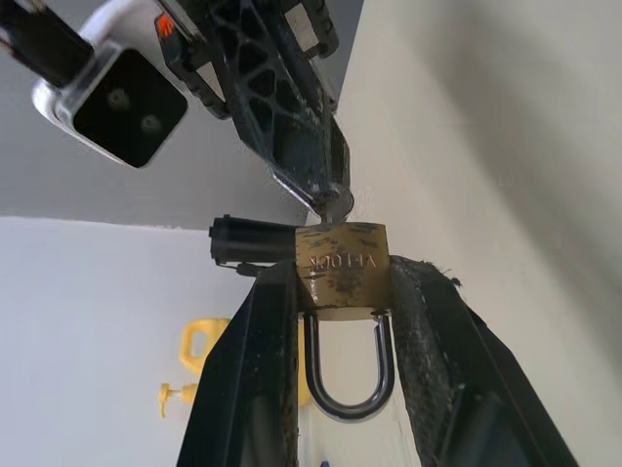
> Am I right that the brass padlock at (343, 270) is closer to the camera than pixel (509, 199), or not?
yes
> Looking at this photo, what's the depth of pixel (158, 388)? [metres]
Looks like 0.691 metres.
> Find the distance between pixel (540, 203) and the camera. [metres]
0.171 metres or so.
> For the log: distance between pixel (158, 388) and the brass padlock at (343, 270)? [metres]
0.710 metres or so.
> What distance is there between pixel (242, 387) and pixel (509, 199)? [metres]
Around 0.176 metres.
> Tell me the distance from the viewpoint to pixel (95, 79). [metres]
About 0.153 metres.
